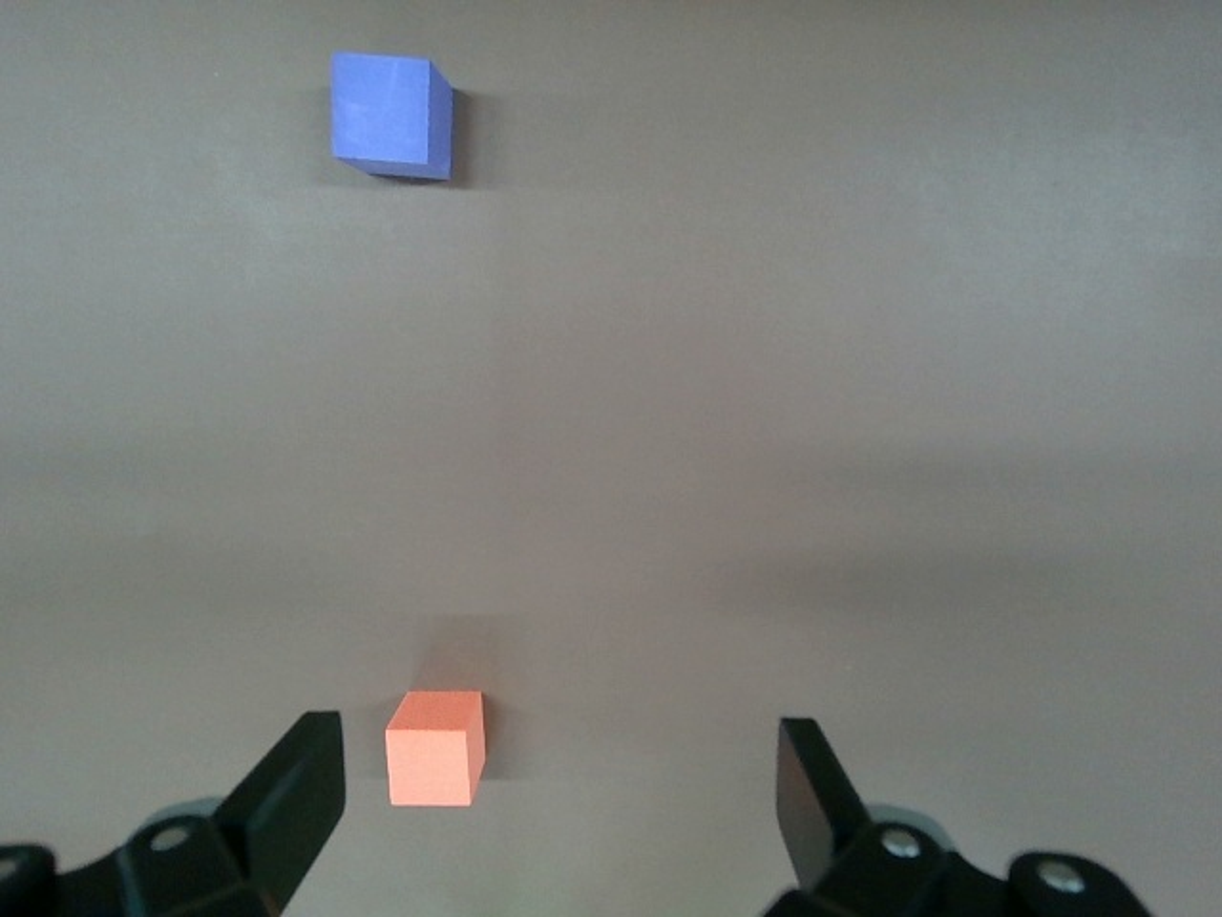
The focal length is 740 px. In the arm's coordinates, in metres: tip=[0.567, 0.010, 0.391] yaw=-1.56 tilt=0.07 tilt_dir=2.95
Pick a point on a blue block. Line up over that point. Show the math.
Blue block: at (392, 104)
Spot straight below the gripper: (603, 442)
Gap right in the image ≈ -0.124 m
Gap up in the image ≈ 0.220 m
Image right, in the arm's axes = (cos(yaw), sin(yaw)) = (cos(-1.56), sin(-1.56)) = (0.011, -1.000)
Image up, in the arm's axes = (-sin(yaw), cos(yaw)) = (1.000, 0.011)
Move = gap right · image right + gap up · image up = -0.124 · (0.011, -1.000) + 0.220 · (1.000, 0.011) = (0.219, 0.126) m
Target = tip + move = (0.567, 0.010) + (0.219, 0.126) = (0.786, 0.136) m
Distance to move = √(0.219² + 0.126²) = 0.253 m
Lined up already (within 0.02 m)? 0.253 ≥ 0.02, so no
